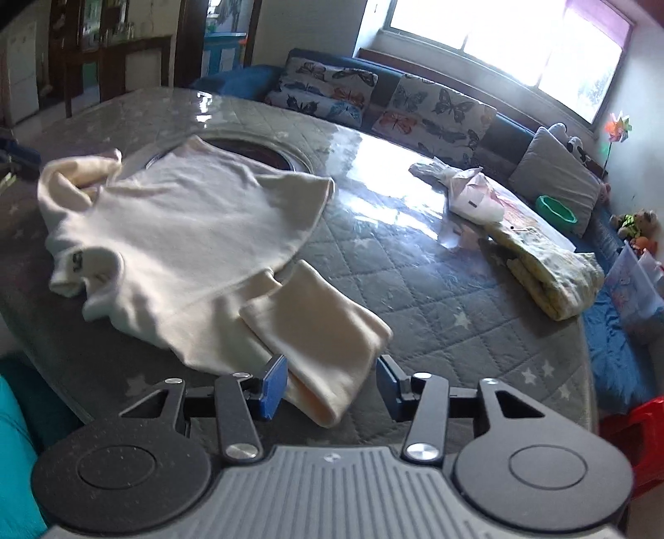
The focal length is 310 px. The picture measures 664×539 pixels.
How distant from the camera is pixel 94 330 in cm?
20.7

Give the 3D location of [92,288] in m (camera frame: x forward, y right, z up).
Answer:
(0.212, -0.210, -0.001)

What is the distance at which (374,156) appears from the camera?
0.54 metres

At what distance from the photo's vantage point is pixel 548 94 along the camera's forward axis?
1718 millimetres

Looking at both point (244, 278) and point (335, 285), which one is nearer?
point (244, 278)

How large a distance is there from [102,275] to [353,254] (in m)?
0.26

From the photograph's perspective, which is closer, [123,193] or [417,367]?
[417,367]

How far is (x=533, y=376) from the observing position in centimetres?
27.2

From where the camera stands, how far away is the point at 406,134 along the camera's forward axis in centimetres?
159.8

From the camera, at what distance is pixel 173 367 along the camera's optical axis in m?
0.21

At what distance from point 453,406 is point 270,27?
249.4 cm

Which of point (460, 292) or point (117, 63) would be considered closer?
point (460, 292)

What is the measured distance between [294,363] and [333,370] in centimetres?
2.8

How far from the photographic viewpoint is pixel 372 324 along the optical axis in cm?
24.2

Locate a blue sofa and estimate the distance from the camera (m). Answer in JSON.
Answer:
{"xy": [245, 80], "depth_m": 1.409}

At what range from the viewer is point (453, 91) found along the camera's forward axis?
4.692 ft

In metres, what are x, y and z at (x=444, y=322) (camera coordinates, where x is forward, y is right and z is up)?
(0.298, 0.115, -0.035)

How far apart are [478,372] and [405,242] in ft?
0.60

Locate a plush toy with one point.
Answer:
(637, 221)
